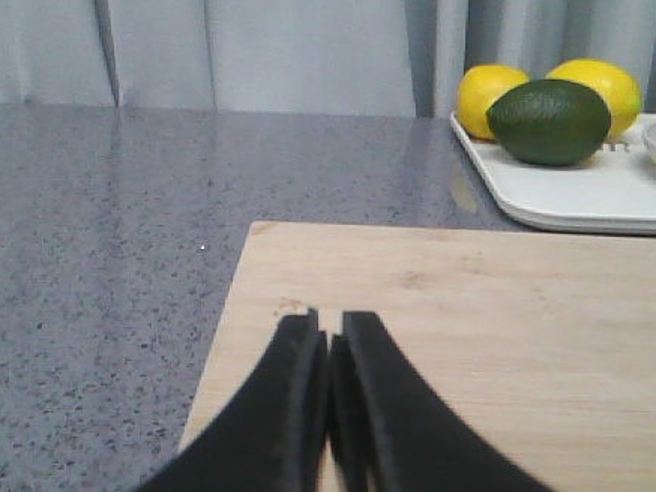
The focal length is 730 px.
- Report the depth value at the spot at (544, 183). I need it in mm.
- Maybe 510 mm.
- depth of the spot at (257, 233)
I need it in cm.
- Its depth is about 37.7 cm.
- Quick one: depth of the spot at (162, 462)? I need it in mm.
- I'd estimate 244 mm.
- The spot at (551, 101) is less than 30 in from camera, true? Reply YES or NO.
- YES
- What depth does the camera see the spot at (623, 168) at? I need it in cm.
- Estimated at 54.9 cm.
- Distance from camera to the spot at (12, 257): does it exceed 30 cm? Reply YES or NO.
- YES
